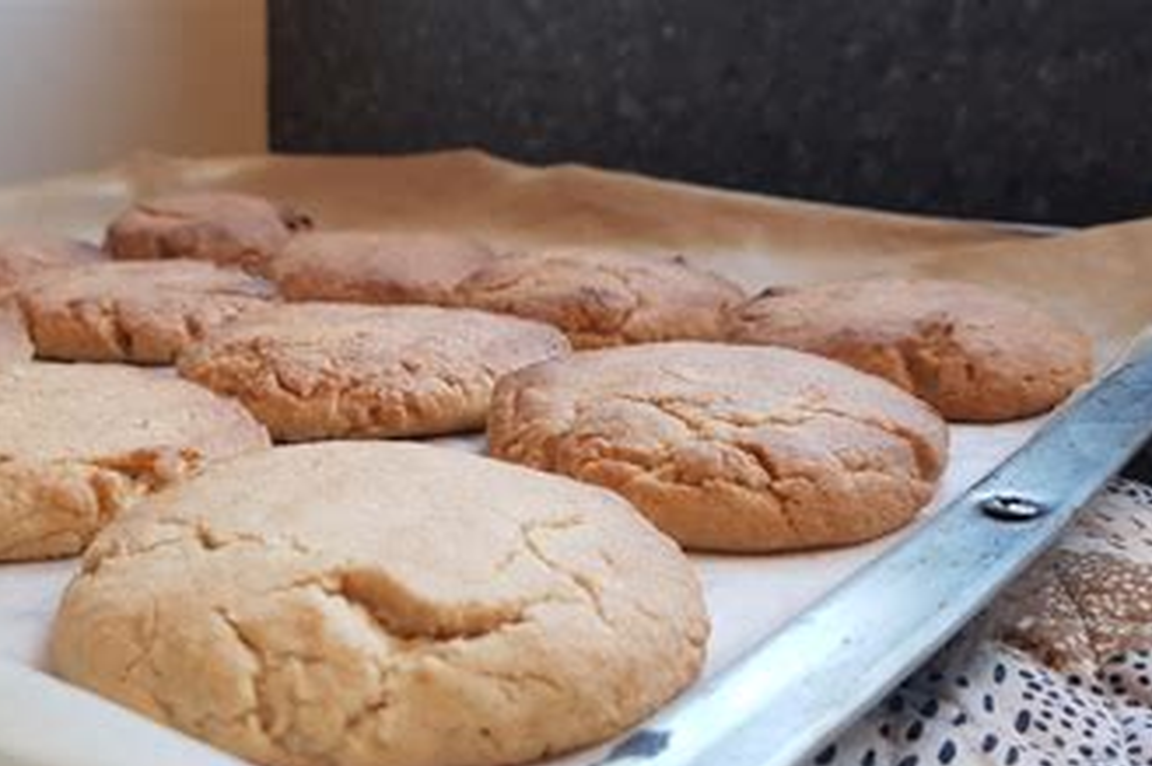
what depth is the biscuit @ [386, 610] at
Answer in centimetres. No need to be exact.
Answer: Approximately 31 centimetres.
